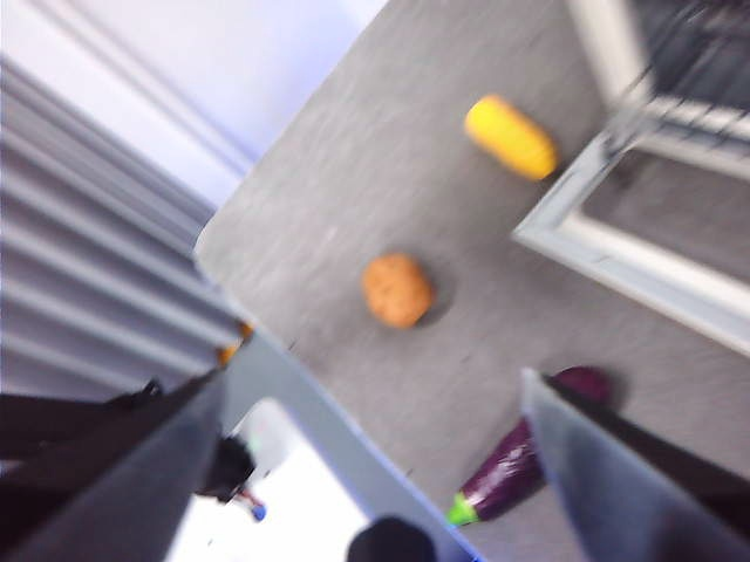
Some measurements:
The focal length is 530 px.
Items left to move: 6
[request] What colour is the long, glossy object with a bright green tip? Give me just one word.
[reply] Purple
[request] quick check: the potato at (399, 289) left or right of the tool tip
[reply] right
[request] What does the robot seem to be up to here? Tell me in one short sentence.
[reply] It seems to be picking up or sorting toy-like food items on a grey surface.
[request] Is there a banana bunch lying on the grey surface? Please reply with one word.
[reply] No
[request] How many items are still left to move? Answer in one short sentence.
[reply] There are 6 items left to move.
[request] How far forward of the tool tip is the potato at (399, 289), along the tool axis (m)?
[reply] 0.359
